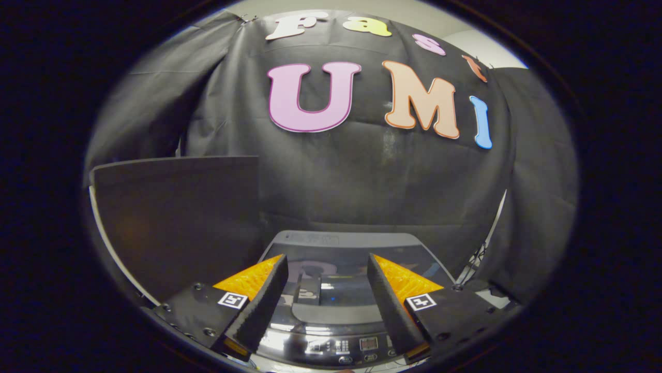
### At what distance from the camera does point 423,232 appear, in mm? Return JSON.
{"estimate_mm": 583}

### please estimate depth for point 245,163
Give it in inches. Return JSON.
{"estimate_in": 10.3}

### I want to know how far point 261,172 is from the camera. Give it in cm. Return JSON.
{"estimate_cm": 51.3}

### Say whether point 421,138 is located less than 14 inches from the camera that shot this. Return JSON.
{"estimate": false}

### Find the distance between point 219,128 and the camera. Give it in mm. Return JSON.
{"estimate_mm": 444}

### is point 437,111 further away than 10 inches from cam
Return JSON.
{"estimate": true}

